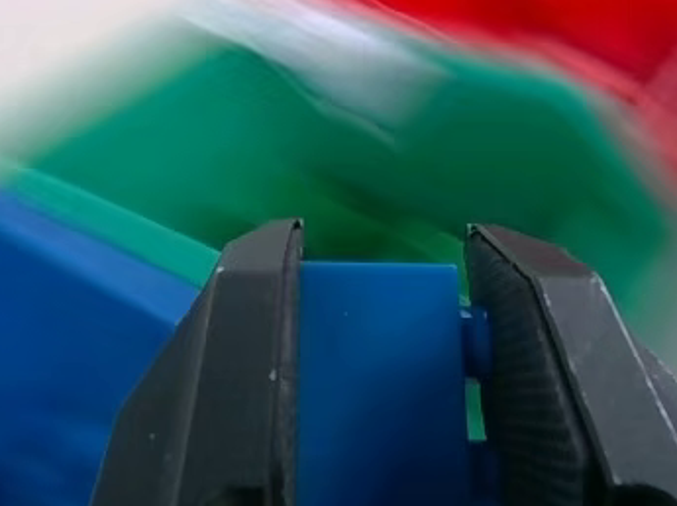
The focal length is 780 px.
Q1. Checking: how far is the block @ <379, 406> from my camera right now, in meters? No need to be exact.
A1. The depth is 0.08 meters.

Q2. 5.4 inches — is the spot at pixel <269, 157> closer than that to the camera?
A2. No

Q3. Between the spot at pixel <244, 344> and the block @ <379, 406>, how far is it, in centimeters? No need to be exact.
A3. Best guess: 2 centimeters.

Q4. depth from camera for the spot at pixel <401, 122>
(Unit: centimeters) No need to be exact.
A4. The spot at pixel <401, 122> sits about 25 centimeters away.

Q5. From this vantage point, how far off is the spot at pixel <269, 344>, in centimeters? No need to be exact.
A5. 7 centimeters or so.

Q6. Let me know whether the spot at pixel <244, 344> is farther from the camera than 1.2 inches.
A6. Yes

